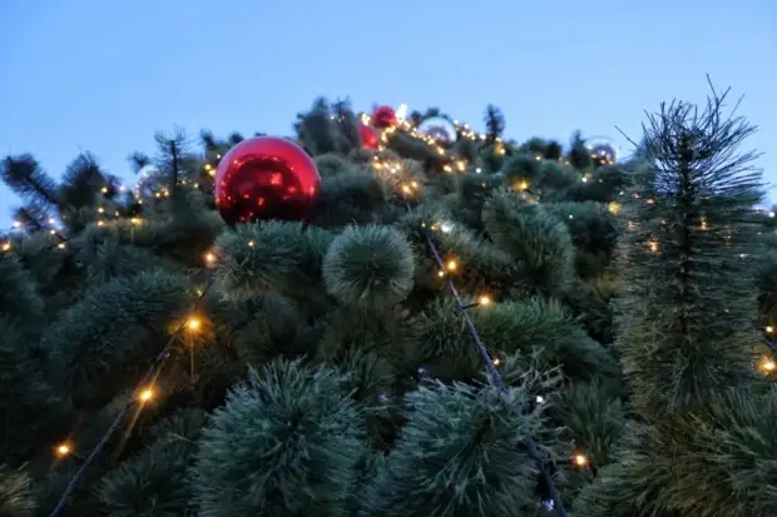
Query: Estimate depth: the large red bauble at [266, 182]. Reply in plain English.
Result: Somewhere near 1387 mm.
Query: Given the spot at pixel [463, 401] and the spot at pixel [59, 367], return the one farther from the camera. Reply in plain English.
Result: It would be the spot at pixel [59, 367].
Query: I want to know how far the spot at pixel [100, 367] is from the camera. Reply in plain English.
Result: 993 mm, roughly.
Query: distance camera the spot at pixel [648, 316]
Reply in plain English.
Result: I'd say 704 mm.
